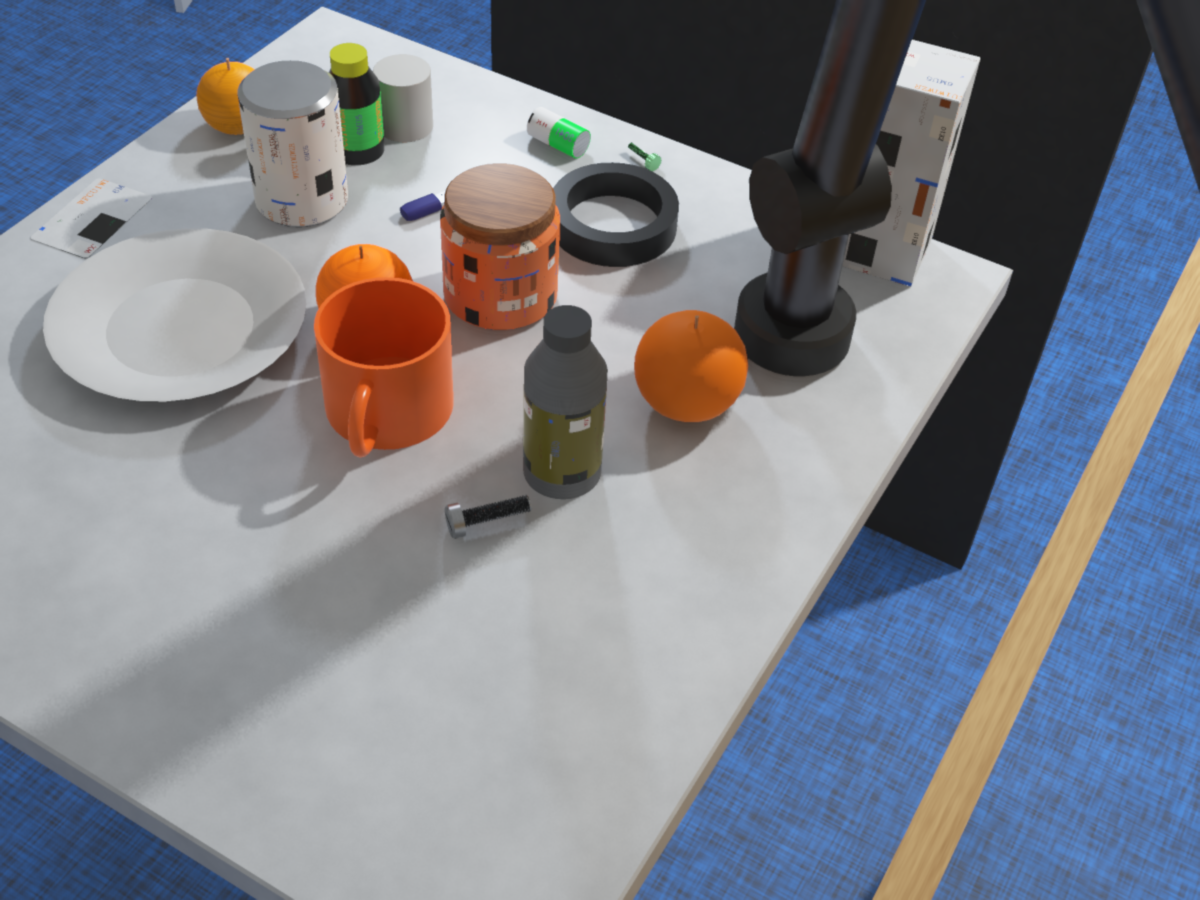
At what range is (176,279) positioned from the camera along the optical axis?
1114 mm

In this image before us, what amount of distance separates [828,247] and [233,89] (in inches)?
20.50

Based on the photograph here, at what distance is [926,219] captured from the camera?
3.614 feet

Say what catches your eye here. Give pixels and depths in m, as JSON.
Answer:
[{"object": "plate", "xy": [174, 314], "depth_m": 1.088}, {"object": "jar", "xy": [500, 246], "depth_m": 1.037}]

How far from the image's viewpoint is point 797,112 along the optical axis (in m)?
1.56

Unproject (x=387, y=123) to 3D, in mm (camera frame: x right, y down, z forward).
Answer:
(-179, -275, 1239)

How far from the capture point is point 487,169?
1.07 m

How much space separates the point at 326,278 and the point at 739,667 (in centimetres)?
40.4

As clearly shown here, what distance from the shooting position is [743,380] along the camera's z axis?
101.4 cm

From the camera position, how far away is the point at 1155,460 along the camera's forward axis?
2.02m

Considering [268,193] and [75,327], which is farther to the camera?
[268,193]

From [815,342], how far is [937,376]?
0.10 metres

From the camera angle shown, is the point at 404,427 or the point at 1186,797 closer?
the point at 404,427

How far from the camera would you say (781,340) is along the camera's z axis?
41.49 inches

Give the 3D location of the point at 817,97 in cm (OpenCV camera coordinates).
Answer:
(13.6, -22.1, 92.2)

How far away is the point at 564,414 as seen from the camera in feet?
3.04

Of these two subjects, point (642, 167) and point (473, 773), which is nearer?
point (473, 773)

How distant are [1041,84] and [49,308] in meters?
0.91
